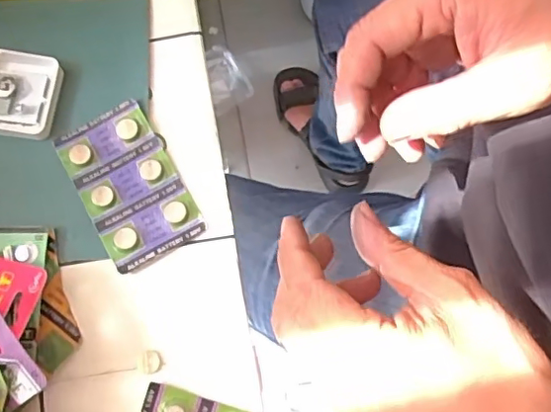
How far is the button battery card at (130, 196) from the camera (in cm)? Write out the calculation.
Edges: (95, 118), (165, 252)
Actual size ≈ 7.9 cm
Size in pixels = √((165 - 95)² + (252 - 118)²) = 151 px
Focal length ≈ 570 px
Depth = focal length × actual size / size in pixels = 570 × 7.9 / 151 = 29.8 cm
